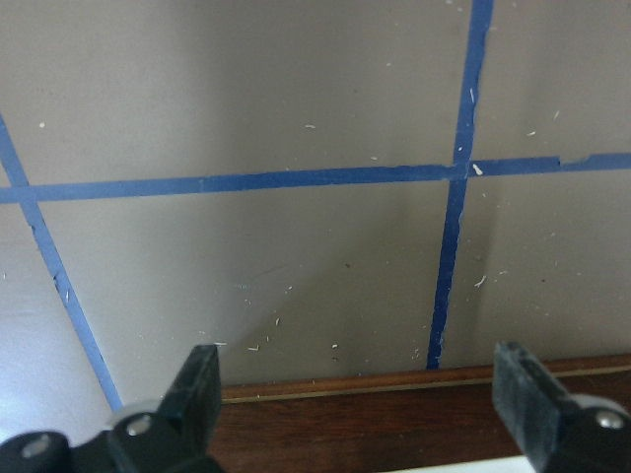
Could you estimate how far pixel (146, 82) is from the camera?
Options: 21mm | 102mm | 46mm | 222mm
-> 222mm
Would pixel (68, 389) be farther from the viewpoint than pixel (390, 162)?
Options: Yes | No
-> Yes
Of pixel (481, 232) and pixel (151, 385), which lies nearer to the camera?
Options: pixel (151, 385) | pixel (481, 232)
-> pixel (481, 232)
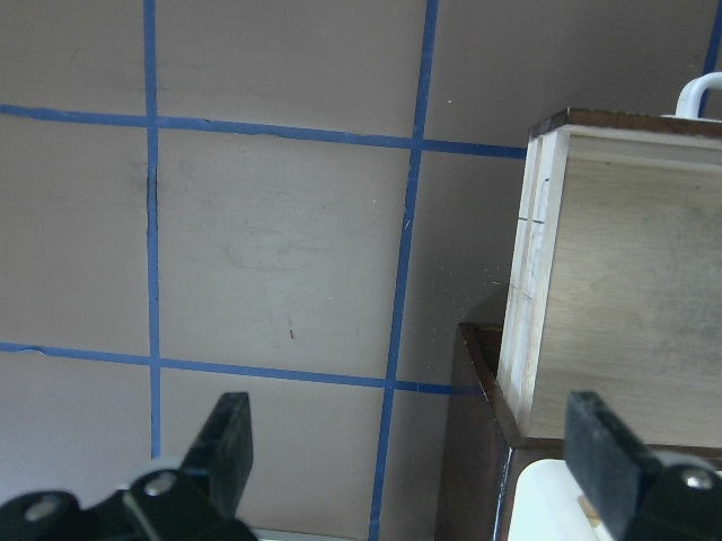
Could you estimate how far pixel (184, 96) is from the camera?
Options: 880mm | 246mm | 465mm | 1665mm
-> 465mm
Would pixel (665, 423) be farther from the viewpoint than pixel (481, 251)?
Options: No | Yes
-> No
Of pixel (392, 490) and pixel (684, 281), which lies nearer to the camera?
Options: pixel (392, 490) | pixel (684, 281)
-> pixel (684, 281)
